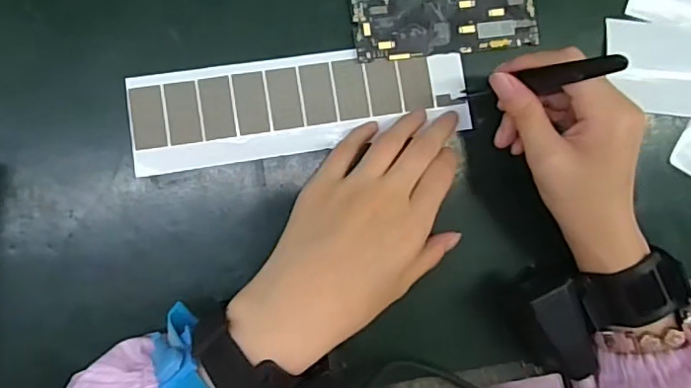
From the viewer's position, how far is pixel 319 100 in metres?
0.367

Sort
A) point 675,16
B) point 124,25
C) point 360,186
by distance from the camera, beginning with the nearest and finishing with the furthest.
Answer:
point 360,186, point 124,25, point 675,16

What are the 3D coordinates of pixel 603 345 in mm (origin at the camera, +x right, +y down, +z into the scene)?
(158, 92, 360)

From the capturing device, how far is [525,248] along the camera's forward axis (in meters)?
0.375

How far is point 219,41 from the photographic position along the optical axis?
0.358m

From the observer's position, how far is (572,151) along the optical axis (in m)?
0.313

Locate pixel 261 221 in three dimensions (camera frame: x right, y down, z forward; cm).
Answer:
(-5.5, 1.7, 36.4)

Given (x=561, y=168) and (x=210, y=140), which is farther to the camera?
(x=210, y=140)

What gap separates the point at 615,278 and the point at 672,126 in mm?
132

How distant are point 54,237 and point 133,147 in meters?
0.073

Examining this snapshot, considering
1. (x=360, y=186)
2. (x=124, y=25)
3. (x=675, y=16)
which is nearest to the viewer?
(x=360, y=186)

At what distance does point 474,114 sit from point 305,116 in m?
0.112

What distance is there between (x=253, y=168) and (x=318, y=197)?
0.067 metres

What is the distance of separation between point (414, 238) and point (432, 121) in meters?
0.086

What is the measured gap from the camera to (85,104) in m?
0.347

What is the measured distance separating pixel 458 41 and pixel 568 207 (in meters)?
0.131

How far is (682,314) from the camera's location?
33.5 centimetres

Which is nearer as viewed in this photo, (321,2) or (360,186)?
(360,186)

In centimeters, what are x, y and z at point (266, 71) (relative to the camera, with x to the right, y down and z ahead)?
(-5.3, -8.1, 36.3)

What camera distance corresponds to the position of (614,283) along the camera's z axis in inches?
13.16

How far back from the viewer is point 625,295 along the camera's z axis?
0.334 metres

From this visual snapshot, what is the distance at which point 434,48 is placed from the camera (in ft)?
1.232

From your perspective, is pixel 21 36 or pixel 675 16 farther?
pixel 675 16
